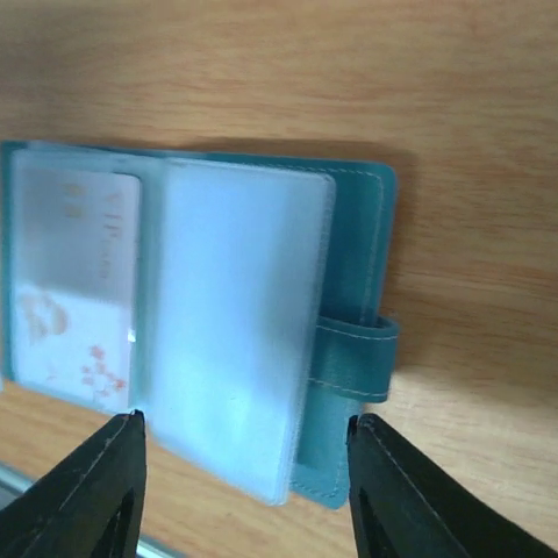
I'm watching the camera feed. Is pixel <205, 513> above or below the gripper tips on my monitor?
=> Below
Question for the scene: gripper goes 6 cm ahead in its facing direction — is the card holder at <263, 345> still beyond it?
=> No
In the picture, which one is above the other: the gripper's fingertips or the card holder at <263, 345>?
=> The card holder at <263, 345>
